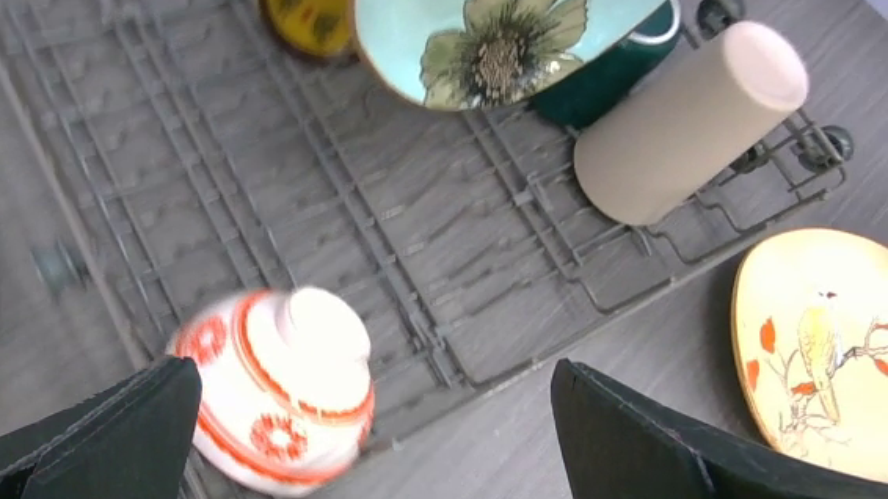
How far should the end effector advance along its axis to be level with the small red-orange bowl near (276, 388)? ~6.3 cm
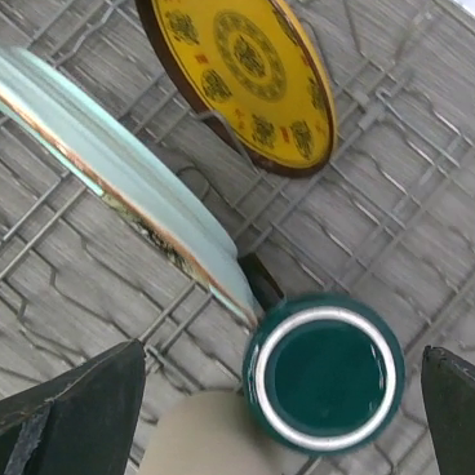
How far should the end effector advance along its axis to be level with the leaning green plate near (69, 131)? ~6.1 cm
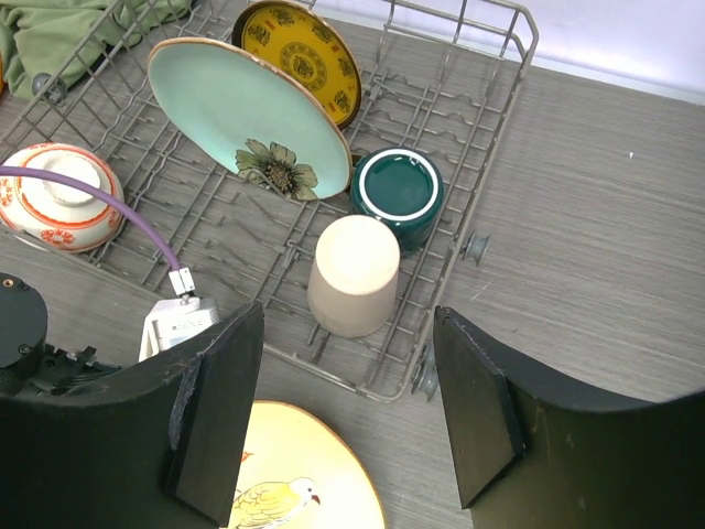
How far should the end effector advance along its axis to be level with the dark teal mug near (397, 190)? ~21.1 cm
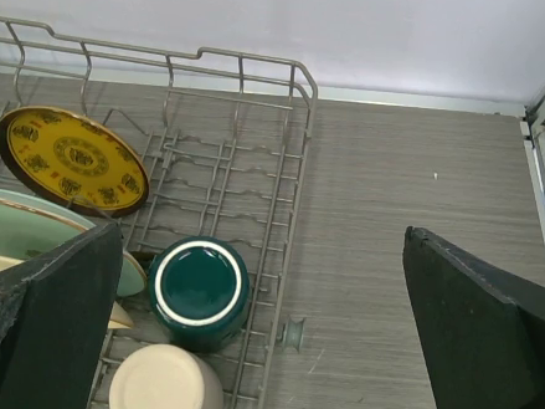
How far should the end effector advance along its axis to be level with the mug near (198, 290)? ~10.1 cm
